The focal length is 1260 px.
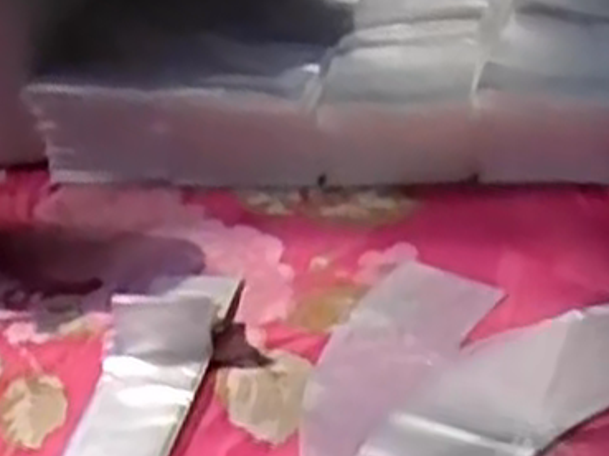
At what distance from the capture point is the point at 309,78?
2.241 feet

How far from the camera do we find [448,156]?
0.678m

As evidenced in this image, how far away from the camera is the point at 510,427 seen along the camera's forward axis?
0.518 m

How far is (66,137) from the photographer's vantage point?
2.388ft

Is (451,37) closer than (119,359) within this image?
No

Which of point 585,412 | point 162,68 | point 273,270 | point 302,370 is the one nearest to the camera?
point 585,412

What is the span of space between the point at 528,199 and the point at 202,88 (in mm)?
186

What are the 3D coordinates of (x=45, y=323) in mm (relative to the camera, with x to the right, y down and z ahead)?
(-129, 47, 643)

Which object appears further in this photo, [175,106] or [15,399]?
[175,106]

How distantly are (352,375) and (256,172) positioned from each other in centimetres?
17.8

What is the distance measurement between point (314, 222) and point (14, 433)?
0.621 feet

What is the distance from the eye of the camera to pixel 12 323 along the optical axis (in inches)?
25.48

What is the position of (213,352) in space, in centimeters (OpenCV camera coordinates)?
(-4.2, 5.8, 60.0)

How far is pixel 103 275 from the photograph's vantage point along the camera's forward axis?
0.671 m

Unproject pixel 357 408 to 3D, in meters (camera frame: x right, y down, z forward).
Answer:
(0.023, 0.079, 0.556)

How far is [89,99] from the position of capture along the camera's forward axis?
27.76 inches

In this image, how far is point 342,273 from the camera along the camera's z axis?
63.2cm

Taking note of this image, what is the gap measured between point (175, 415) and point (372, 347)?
0.093 m

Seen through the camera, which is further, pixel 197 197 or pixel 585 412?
pixel 197 197

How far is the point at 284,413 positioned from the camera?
56.3 cm

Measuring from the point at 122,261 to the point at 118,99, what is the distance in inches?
3.62

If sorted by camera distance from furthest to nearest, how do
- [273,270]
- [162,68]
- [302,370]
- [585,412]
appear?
[162,68], [273,270], [302,370], [585,412]

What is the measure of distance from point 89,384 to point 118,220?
13.6 cm
